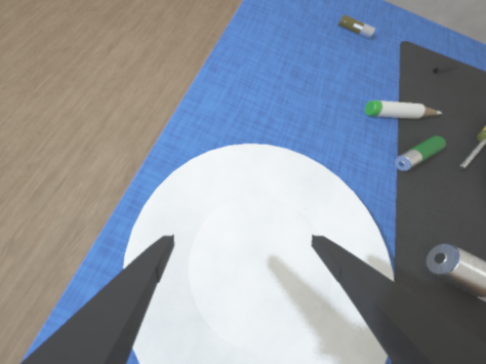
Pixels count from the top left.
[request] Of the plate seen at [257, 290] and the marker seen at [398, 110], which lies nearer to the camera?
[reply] the plate
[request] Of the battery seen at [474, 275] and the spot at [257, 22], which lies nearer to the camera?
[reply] the battery seen at [474, 275]
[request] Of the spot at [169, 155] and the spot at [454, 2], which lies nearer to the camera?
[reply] the spot at [169, 155]
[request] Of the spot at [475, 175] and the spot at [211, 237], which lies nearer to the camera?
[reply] the spot at [211, 237]
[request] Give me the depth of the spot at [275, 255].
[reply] 8.4 in
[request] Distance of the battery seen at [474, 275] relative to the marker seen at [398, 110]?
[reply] 7.4 in
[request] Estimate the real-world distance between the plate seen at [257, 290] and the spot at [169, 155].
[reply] 5.8 in
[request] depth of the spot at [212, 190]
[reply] 8.6 in
